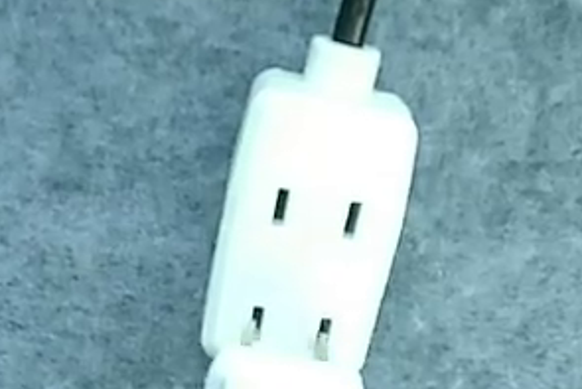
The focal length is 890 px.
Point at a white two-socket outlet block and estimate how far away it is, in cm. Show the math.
Position in the image: (328, 145)
Edges: (285, 354), (347, 46)
Size in the image = √((347 - 285)² + (354 - 46)²) = 314 px
Physical size ≈ 4.9 cm
Depth = focal length · physical size / size in the image = 890 · 4.9 / 314 = 13.9 cm
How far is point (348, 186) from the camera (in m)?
0.137
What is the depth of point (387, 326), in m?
0.177
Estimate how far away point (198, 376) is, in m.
0.181
